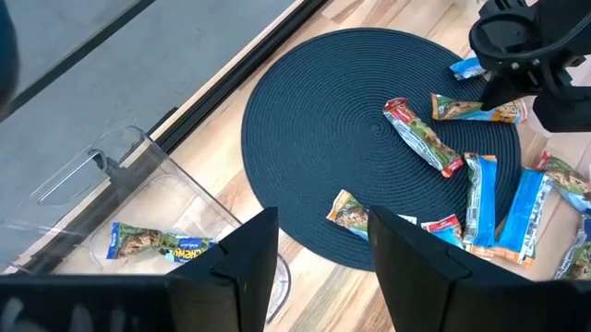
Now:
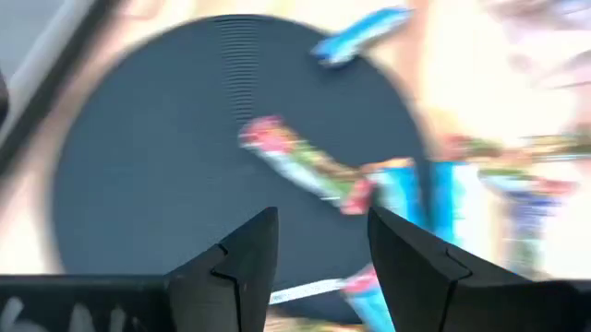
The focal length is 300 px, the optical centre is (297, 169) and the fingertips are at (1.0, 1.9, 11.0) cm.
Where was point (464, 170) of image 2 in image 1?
[543, 178]
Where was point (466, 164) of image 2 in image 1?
[546, 175]
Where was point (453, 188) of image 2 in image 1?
[533, 189]
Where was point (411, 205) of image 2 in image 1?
[486, 186]
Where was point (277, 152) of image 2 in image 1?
[402, 122]
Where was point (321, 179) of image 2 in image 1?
[429, 148]
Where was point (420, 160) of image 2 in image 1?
[517, 164]
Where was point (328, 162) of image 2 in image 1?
[433, 137]
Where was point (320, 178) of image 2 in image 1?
[427, 147]
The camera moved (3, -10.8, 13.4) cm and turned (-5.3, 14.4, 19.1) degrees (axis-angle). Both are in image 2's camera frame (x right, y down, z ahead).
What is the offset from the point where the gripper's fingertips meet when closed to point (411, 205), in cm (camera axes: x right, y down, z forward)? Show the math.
Match in image 1: (486, 186)
Lens distortion: small
Corrected for the turn = (486, 186) rotated by (5.3, -14.4, -19.1) degrees = (387, 114)
Parallax in y = 114 - 205 = -91 px
Pixels from centre = 114 - 169 = -55 px
Depth = (focal length · move down - pixels from centre · move ahead) / parallax = (300 · (-10.8) - (-55) · 13.4) / (-91) = (-3240 - (-737)) / (-91) = -2503 / (-91) = 27.5 cm
Right of the camera = (x - centre x) · depth / focal length = (411 - 297) · 27.5 / 300 = 10.4 cm
Down from the camera = (y - centre y) · depth / focal length = (205 - 169) · 27.5 / 300 = 3.3 cm
From the fingertips = (right, down, depth) - fingertips = (10.4, 3.3, 27.5) - (1.0, 1.9, 11.0) = (9.4, 1.4, 16.5) cm
Between the fingers? no
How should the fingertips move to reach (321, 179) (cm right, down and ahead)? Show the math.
Match in image 1: (429, 148)
Lens distortion: small
Corrected for the turn = (429, 148) rotated by (5.3, -14.4, -19.1) degrees = (332, 95)
Parallax in y = 95 - 179 = -84 px
Pixels from centre = 95 - 169 = -74 px
Depth = (focal length · move down - pixels from centre · move ahead) / parallax = (300 · (-10.8) - (-74) · 13.4) / (-84) = (-3240 - (-991.6)) / (-84) = -2248.4 / (-84) = 26.8 cm
Right of the camera = (x - centre x) · depth / focal length = (321 - 297) · 26.8 / 300 = 2.1 cm
Down from the camera = (y - centre y) · depth / focal length = (179 - 169) · 26.8 / 300 = 0.9 cm
From the fingertips = (right, down, depth) - fingertips = (2.1, 0.9, 26.8) - (1.0, 1.9, 11.0) = (1.1, -1.0, 15.8) cm
Between the fingers? no
